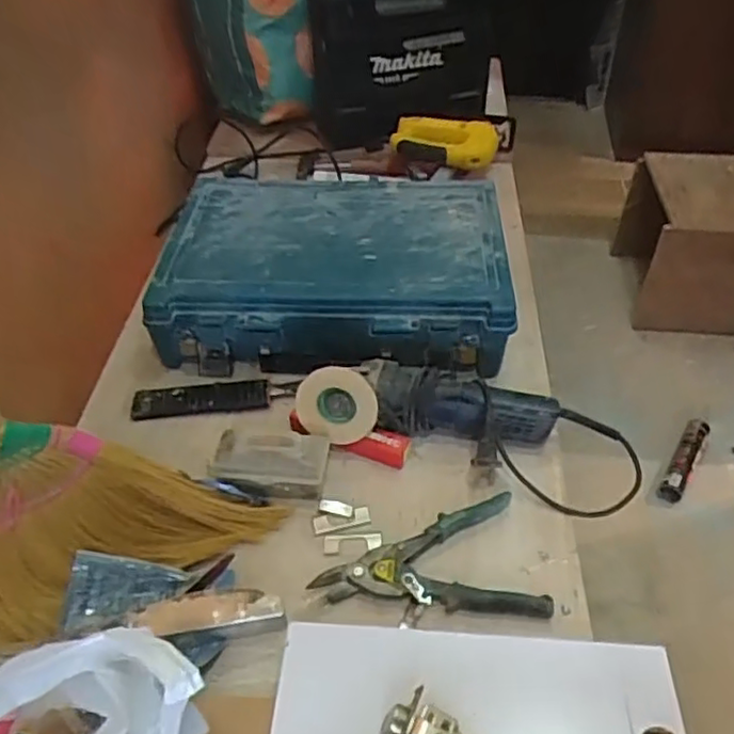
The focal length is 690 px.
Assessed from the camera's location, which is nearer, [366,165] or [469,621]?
[469,621]

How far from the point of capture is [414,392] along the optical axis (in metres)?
0.828

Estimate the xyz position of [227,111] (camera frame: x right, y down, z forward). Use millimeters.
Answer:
(-300, -551, 1497)

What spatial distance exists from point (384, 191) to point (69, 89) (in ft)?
1.605

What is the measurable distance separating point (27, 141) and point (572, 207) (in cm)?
165.6

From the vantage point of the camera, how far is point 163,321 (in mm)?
888

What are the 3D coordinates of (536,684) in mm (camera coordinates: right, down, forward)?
(146, 274, 600)

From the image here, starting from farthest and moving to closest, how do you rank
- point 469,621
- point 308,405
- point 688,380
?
point 688,380
point 308,405
point 469,621

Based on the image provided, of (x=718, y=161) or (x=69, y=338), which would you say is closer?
(x=69, y=338)

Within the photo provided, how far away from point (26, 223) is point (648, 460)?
1.293m

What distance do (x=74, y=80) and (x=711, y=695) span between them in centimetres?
140.3

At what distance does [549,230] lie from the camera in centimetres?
210.7

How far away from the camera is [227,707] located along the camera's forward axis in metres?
0.620

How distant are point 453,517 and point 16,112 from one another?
88.8 centimetres

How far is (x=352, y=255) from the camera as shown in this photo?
940 millimetres

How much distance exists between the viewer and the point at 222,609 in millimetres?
658

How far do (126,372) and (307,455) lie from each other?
1.060 ft

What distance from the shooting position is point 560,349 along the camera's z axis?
68.11 inches

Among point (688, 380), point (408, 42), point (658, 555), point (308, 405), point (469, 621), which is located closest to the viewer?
point (469, 621)

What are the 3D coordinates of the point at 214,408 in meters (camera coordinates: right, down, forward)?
(-0.197, 0.053, 0.901)

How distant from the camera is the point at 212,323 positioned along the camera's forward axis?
90.0cm

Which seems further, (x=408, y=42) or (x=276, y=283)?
(x=408, y=42)

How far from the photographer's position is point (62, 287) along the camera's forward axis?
4.489 feet
